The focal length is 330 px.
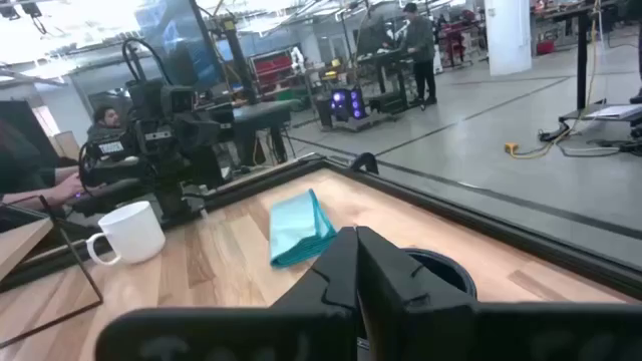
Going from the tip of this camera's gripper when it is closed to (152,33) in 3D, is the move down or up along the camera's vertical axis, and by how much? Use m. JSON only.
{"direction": "up", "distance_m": 0.583}

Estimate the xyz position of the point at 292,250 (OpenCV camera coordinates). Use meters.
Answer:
(-0.041, 0.095, 0.455)

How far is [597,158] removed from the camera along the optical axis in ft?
7.666

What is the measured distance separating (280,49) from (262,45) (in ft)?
0.939

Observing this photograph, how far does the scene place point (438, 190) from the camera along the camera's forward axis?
2532 millimetres

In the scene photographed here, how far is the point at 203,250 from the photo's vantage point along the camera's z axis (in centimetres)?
56.5

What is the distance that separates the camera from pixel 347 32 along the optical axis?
16.679ft

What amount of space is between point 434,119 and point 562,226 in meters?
2.874

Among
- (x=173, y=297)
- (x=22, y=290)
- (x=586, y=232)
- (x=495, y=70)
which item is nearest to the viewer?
(x=173, y=297)

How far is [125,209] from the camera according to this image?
0.592 m

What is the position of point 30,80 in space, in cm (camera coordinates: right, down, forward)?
(-406.4, -141.7, 448.5)

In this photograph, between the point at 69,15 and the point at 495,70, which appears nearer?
the point at 69,15

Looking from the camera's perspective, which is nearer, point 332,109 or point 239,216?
point 239,216

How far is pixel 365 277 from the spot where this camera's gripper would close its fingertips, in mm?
24

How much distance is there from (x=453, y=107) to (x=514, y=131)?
155.7 centimetres

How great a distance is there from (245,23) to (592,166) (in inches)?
184.77

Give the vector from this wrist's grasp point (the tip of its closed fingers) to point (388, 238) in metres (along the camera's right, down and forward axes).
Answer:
(0.083, 0.060, 0.344)

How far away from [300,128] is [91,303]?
566.6 centimetres

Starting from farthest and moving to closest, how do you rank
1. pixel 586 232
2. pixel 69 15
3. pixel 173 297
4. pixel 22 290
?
pixel 69 15 > pixel 586 232 > pixel 22 290 > pixel 173 297

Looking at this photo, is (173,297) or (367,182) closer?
(173,297)

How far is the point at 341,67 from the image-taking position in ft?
16.954

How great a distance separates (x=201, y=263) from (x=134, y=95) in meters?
0.332

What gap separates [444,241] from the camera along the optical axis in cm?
41.3

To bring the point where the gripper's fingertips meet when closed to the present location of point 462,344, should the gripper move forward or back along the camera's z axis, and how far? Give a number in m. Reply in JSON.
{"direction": "back", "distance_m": 0.069}

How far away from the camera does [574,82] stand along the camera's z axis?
4343 mm

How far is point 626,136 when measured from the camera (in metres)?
2.501

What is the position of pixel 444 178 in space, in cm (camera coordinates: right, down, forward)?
(101.4, -2.7, 267.4)
